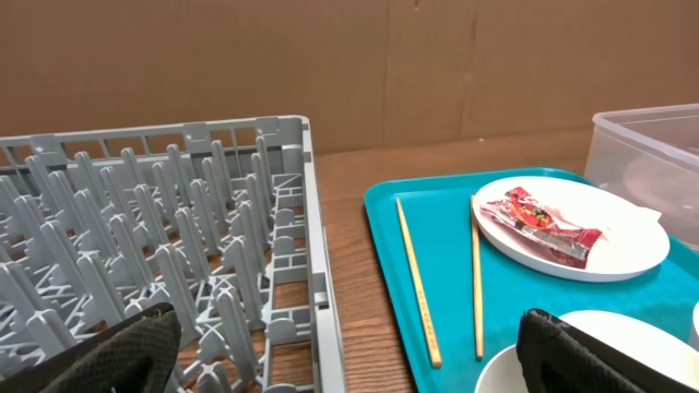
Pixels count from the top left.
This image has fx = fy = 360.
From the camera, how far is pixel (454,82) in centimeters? Estimated at 59.8 centimetres.
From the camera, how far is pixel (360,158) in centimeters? Estimated at 59.5 centimetres.
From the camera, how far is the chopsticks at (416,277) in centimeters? Estimated at 33.7 centimetres.
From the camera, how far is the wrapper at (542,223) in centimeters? Estimated at 38.2 centimetres.
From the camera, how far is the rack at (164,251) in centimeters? Estimated at 24.4 centimetres.
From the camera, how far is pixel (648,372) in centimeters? Estimated at 6.2 centimetres.
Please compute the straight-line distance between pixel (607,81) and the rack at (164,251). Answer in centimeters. That's roughly 77.0 centimetres.
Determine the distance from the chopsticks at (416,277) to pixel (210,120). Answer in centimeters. It's about 41.2 centimetres.
